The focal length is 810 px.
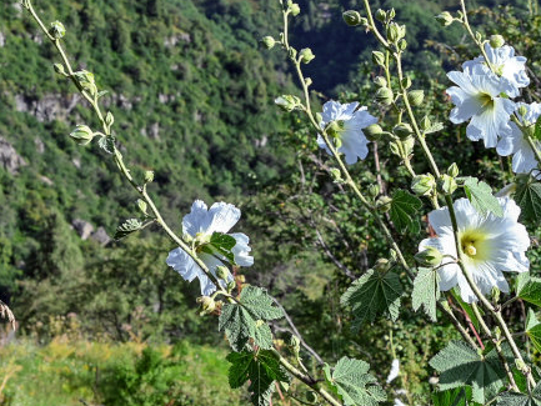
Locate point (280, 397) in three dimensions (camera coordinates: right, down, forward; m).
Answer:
(0.04, 0.73, 3.00)

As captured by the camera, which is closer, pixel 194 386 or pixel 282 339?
pixel 282 339

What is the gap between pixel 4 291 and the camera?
180ft

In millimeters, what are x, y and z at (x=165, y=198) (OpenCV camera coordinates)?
(-7530, -281, 61026)

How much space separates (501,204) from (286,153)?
7.47 meters

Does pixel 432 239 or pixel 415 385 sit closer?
pixel 432 239

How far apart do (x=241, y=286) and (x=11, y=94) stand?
268 feet

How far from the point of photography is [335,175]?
4.71ft

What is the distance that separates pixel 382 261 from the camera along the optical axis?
120cm

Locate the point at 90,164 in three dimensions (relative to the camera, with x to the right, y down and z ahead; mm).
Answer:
(-15300, -3227, 72659)

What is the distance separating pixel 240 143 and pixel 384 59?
75095 mm

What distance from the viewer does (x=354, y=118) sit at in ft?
4.64

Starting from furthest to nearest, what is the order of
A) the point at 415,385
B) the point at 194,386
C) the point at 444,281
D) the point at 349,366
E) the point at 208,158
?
the point at 208,158
the point at 194,386
the point at 415,385
the point at 349,366
the point at 444,281

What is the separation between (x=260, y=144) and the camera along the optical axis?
72089 millimetres

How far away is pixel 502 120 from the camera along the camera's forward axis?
4.41 feet

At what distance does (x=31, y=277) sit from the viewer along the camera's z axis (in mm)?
54995

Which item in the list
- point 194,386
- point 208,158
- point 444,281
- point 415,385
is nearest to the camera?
point 444,281

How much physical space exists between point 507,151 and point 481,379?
42 centimetres

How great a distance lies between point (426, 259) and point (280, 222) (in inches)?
238

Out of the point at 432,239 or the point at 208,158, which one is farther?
the point at 208,158

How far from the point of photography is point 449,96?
1.33m

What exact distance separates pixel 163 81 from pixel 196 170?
12.8 metres

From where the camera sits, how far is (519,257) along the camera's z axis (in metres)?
1.16
